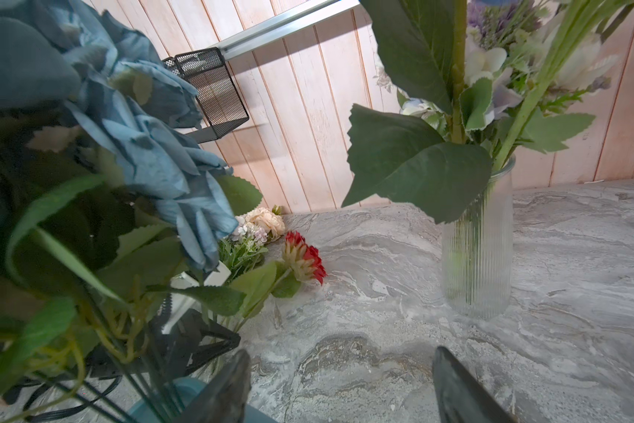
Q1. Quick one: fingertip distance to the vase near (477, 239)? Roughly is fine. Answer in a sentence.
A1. The separation between the fingertips and the vase near (477, 239) measures 10in.

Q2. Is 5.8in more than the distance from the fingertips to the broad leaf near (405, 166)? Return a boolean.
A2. true

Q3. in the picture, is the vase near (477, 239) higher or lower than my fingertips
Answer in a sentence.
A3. In the picture, the vase near (477, 239) appears higher than the fingertips.

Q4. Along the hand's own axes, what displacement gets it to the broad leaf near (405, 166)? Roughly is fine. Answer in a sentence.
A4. In the gripper frame, the offset from the fingertips to the broad leaf near (405, 166) is 2in right, 2in up and 3in forward.

